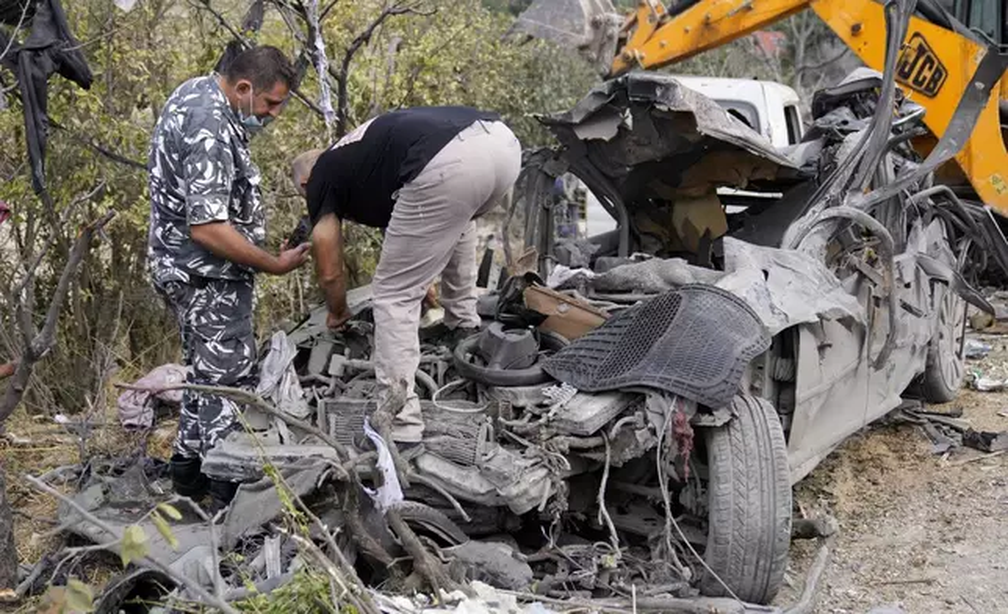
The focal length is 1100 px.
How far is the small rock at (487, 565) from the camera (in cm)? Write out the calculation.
Endpoints: (445, 557), (531, 570)
True size ≈ 29.6 cm
Size in pixels = √((531 − 445)² + (570 − 557)²) = 87 px
Depth = focal length × true size ÷ size in pixels = 1100 × 29.6 ÷ 87 = 374.3 cm
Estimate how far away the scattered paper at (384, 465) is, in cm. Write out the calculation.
Endpoints: (364, 421), (390, 509)
True size ≈ 29.6 cm
Size in pixels = √((390 − 364)² + (509 − 421)²) = 92 px
Depth = focal length × true size ÷ size in pixels = 1100 × 29.6 ÷ 92 = 353.9 cm
